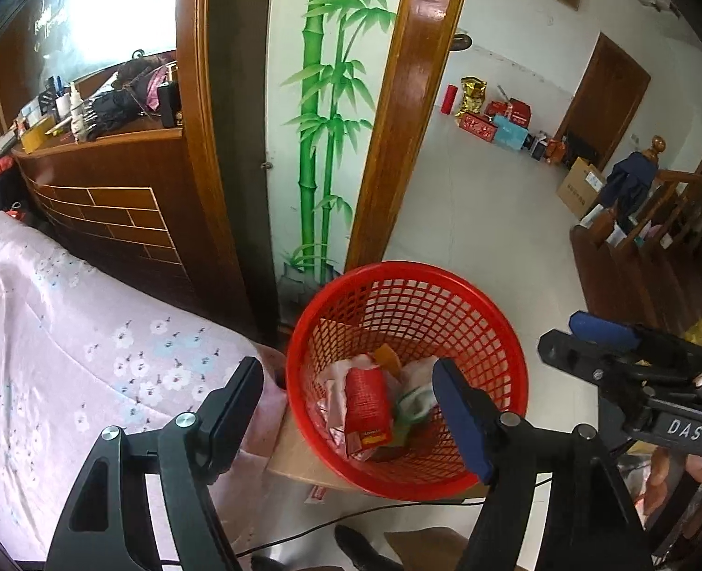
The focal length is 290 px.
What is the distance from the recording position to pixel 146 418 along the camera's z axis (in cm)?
17.7

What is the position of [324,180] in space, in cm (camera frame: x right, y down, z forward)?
(-4.6, -18.5, 48.2)

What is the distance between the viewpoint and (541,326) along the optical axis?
1243 mm

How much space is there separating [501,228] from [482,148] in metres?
1.298

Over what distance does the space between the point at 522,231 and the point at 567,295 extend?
544 millimetres

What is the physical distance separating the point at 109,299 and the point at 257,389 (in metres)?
0.264

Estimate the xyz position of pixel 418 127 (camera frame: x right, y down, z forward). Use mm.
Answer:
(64, -149, 236)

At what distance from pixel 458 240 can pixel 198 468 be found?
1620mm

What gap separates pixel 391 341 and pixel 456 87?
138.86 inches

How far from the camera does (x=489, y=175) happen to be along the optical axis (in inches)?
81.59

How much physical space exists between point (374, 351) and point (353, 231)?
157mm

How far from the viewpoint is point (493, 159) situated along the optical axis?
90.88 inches

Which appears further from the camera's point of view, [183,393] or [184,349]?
[184,349]

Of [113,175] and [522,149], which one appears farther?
[522,149]

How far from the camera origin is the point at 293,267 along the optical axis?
705mm

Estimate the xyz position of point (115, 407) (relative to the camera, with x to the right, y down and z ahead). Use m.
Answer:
(-0.211, 0.109, 0.174)

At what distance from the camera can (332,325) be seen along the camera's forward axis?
267 mm

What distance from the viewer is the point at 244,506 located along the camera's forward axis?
21.8 cm

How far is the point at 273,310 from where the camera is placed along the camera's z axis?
84.5 cm

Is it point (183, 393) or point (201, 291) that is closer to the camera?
point (183, 393)

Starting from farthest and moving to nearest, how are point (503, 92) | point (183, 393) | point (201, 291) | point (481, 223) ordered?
1. point (503, 92)
2. point (481, 223)
3. point (201, 291)
4. point (183, 393)

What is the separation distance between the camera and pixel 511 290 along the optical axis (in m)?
1.354

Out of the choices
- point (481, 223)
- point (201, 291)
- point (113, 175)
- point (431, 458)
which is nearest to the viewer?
point (431, 458)
